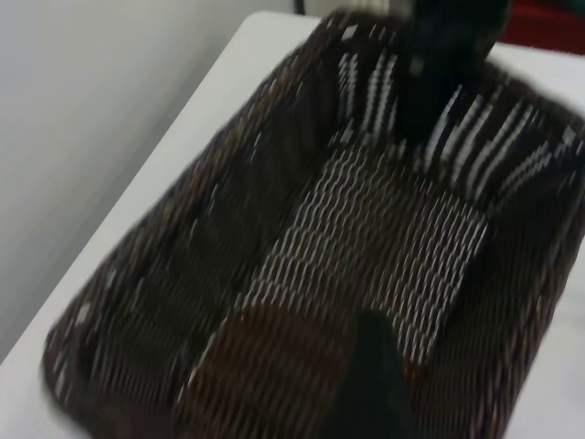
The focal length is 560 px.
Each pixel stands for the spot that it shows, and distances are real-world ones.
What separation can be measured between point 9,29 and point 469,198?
55.8 cm

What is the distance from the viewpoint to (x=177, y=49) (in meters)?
0.93

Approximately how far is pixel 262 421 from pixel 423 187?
343mm

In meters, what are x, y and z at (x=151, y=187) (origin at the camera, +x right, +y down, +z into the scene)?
(-0.199, -0.052, 0.757)

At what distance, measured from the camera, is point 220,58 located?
2.970 ft

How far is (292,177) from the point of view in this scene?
68.2cm

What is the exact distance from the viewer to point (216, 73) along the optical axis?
2.884 ft

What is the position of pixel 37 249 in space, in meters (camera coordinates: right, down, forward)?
(-0.345, 0.030, 0.746)

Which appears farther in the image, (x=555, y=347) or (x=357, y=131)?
(x=357, y=131)

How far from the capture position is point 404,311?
1.991ft

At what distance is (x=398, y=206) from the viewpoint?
0.69 meters

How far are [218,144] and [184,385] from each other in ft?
0.81

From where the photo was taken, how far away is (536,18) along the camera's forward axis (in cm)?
110.5

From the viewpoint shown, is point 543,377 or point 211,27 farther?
point 211,27

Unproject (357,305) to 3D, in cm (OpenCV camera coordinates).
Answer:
(6.5, 8.7, 61.4)

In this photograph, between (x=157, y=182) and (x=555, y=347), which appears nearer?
(x=555, y=347)

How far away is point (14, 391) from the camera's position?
0.59 metres

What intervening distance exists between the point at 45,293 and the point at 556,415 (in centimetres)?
64.8

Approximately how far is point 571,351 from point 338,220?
0.935 feet

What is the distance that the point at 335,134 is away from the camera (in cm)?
75.1

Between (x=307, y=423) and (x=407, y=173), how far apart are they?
0.34 metres
